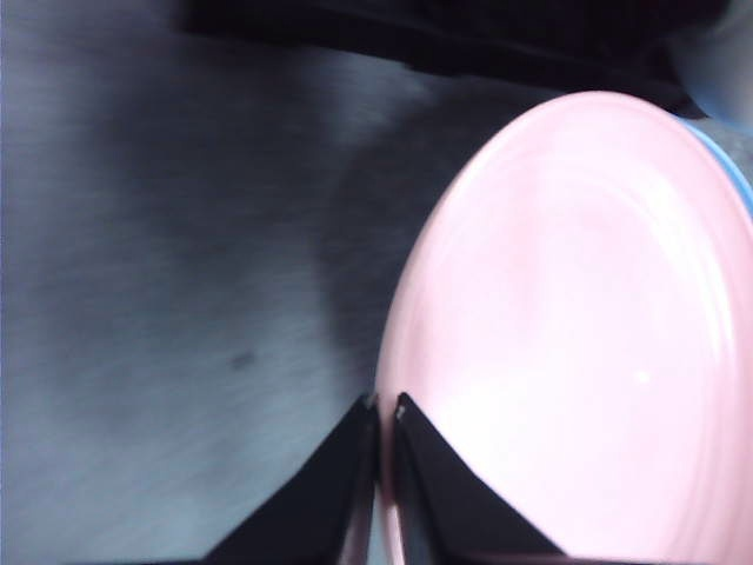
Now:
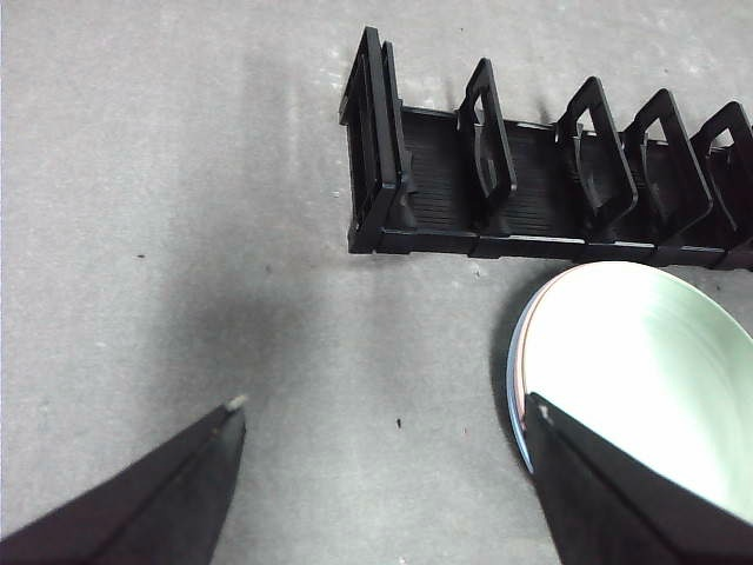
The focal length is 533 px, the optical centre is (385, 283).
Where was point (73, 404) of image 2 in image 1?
out of view
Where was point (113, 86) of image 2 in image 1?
out of view
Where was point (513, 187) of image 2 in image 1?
out of view
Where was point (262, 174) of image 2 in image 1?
out of view
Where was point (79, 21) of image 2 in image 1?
out of view
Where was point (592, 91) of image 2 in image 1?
out of view
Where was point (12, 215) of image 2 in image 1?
out of view
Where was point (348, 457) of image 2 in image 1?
[145, 421]
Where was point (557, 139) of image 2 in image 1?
out of view
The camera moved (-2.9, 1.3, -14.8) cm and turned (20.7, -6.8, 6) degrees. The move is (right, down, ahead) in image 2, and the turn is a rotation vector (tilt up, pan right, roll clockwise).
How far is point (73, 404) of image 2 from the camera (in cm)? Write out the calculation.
In image 1: out of view, so can't triangulate
Estimated depth ≈ 27.3 cm
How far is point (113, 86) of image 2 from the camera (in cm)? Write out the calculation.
In image 1: out of view, so can't triangulate
Estimated depth ≈ 35.3 cm
